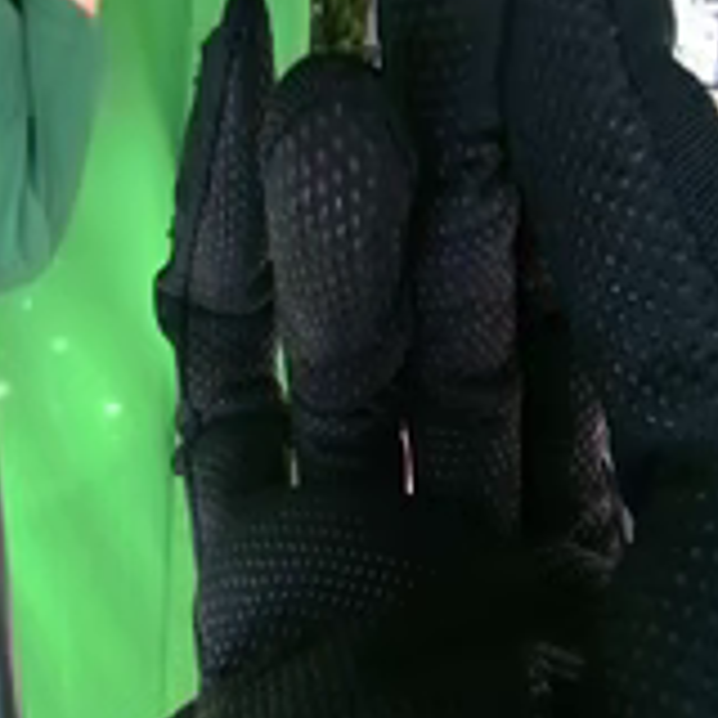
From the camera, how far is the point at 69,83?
0.71 meters

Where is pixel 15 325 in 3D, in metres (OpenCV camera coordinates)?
(-0.636, -0.037, 0.984)

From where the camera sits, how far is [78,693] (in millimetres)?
1152

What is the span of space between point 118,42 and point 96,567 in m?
0.63

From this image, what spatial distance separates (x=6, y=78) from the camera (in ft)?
2.21

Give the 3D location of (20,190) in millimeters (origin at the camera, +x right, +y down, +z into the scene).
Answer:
(-455, -129, 709)

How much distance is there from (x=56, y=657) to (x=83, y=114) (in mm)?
704

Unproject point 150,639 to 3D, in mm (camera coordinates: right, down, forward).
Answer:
(-501, 380, 1274)

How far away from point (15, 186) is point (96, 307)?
37.5 centimetres

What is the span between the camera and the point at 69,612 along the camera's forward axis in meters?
1.12

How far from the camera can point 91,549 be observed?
1140 millimetres

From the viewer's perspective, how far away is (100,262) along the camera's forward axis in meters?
1.05

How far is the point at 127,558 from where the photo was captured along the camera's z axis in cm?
120.0

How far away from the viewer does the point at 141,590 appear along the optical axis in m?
1.24

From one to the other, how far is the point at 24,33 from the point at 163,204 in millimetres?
417

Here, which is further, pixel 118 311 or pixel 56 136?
pixel 118 311

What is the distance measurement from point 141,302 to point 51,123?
421 millimetres

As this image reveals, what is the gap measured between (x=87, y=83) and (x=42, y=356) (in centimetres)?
43.4

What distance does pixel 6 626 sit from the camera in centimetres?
32.4
